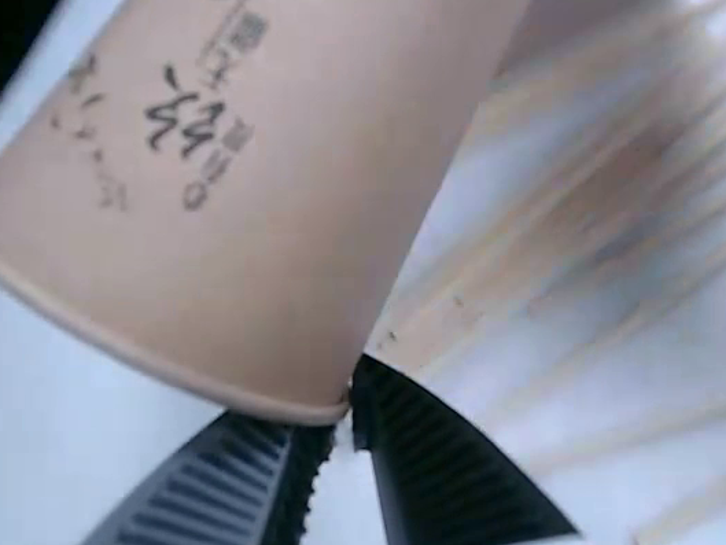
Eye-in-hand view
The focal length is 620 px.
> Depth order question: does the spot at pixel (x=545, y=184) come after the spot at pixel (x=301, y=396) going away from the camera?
yes
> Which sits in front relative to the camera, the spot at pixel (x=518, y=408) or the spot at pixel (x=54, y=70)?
the spot at pixel (x=518, y=408)
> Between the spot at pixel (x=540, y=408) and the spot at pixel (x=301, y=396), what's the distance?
roughly 15.3 centimeters
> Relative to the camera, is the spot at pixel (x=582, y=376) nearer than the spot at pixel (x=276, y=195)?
no
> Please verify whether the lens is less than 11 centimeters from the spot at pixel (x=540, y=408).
no
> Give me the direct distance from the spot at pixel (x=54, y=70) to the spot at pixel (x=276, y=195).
roughly 38.3 centimeters
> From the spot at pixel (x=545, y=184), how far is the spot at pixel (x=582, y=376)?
roughly 8.4 centimeters
